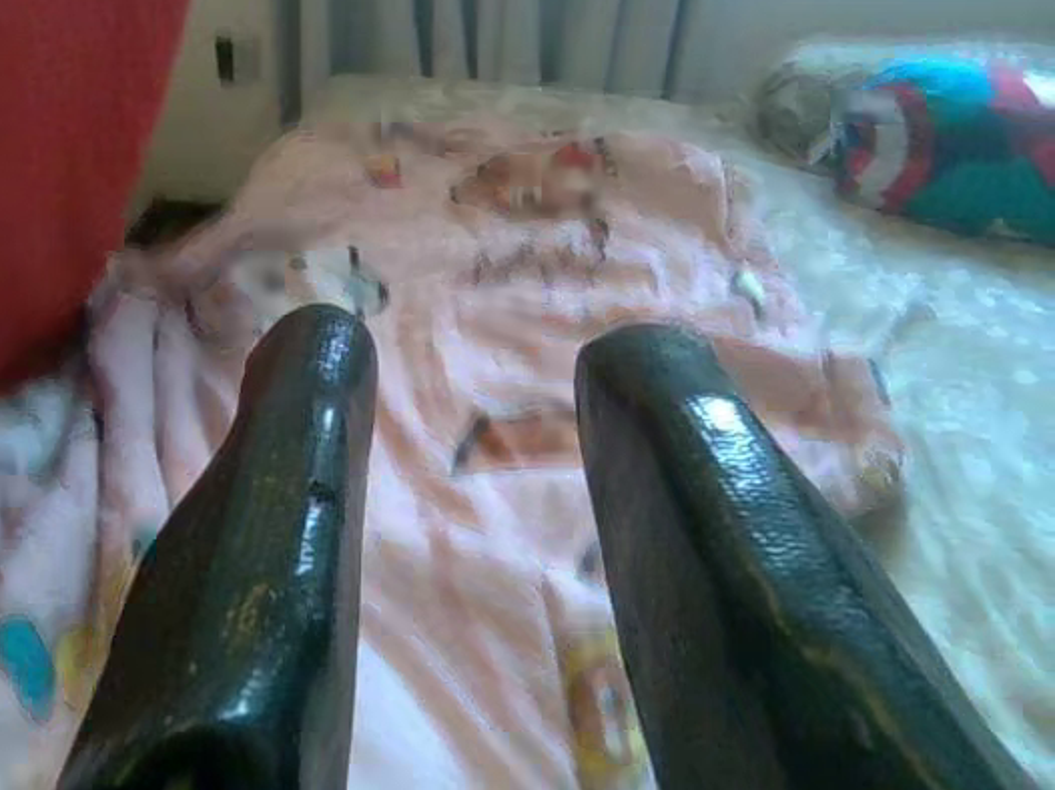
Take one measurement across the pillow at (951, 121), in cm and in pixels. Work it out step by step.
True size ~ 19.1 cm
Opposite edges: (939, 226), (959, 61)
Size in pixels = sqrt((959 - 939)**2 + (226 - 61)**2) = 166 px
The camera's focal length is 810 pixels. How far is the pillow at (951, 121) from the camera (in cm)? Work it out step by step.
Depth = focal length * true size / size in pixels = 810 * 19.1 / 166 = 93.2 cm
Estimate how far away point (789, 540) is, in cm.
6.1
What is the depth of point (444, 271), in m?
0.77
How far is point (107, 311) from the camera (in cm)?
67.1
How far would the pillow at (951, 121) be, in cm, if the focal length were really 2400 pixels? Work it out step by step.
Depth = focal length * true size / size in pixels = 2400 * 19.1 / 166 = 276.1 cm
